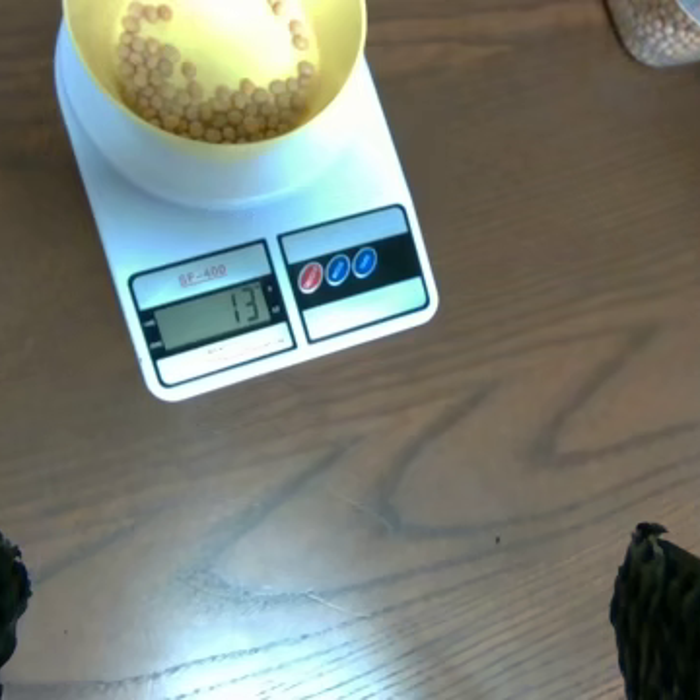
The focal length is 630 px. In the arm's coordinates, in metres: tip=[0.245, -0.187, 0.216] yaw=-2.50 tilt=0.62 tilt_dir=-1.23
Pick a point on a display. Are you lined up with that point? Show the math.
Display: pixel (214, 314)
Where the gripper would land if lowered straight down: (228, 477)
Offset right in the image ≈ -0.010 m
Offset up in the image ≈ 0.079 m
Image right, in the arm's axes = (cos(yaw), sin(yaw)) = (cos(-2.50), sin(-2.50)) = (-0.801, -0.598)
Image up, in the arm's axes = (-sin(yaw), cos(yaw)) = (0.598, -0.801)
Move = offset right · image right + offset up · image up = -0.010 · (-0.801, -0.598) + 0.079 · (0.598, -0.801) = (0.055, -0.057) m
Target = tip + move = (0.245, -0.187) + (0.055, -0.057) = (0.300, -0.244) m
Length of the move = √(0.055² + (-0.057)²) = 0.079 m
Lined up (within 0.02 m)? 0.079 ≥ 0.02, so no
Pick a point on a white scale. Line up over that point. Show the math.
White scale: pixel (271, 282)
Where the gripper would land if lowered straight down: (228, 477)
Offset right in the image ≈ 0.017 m
Offset up in the image ≈ 0.095 m
Image right, in the arm's axes = (cos(yaw), sin(yaw)) = (cos(-2.50), sin(-2.50)) = (-0.801, -0.598)
Image up, in the arm's axes = (-sin(yaw), cos(yaw)) = (0.598, -0.801)
Move = offset right · image right + offset up · image up = 0.017 · (-0.801, -0.598) + 0.095 · (0.598, -0.801) = (0.043, -0.086) m
Target = tip + move = (0.245, -0.187) + (0.043, -0.086) = (0.288, -0.273) m
Length of the move = √(0.043² + (-0.086)²) = 0.096 m
Lined up before the move (within 0.02 m)? 0.096 ≥ 0.02, so no
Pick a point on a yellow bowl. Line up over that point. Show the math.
Yellow bowl: pixel (228, 35)
Where the gripper would land if lowered straight down: (228, 477)
Offset right in the image ≈ -0.009 m
Offset up in the image ≈ 0.204 m
Image right, in the arm's axes = (cos(yaw), sin(yaw)) = (cos(-2.50), sin(-2.50)) = (-0.801, -0.598)
Image up, in the arm's axes = (-sin(yaw), cos(yaw)) = (0.598, -0.801)
Move = offset right · image right + offset up · image up = -0.009 · (-0.801, -0.598) + 0.204 · (0.598, -0.801) = (0.129, -0.158) m
Target = tip + move = (0.245, -0.187) + (0.129, -0.158) = (0.374, -0.345) m
Length of the move = √(0.129² + (-0.158)²) = 0.204 m
Lined up before the move (within 0.02 m)? 0.204 ≥ 0.02, so no
